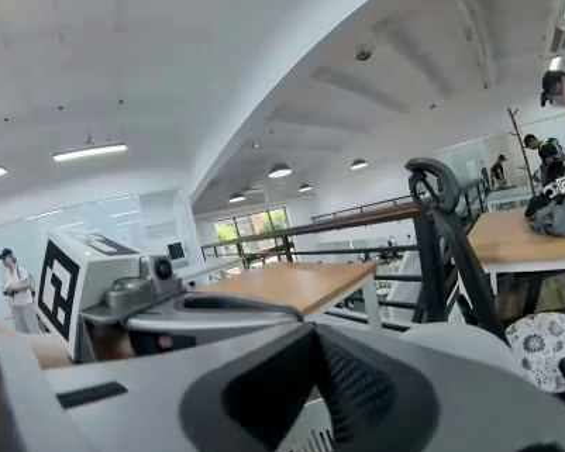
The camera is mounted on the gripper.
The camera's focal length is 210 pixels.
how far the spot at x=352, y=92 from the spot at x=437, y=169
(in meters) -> 4.58 meters
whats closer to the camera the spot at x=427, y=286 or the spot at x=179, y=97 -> The spot at x=427, y=286
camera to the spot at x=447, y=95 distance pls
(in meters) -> 3.96 meters
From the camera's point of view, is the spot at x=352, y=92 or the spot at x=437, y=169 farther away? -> The spot at x=352, y=92
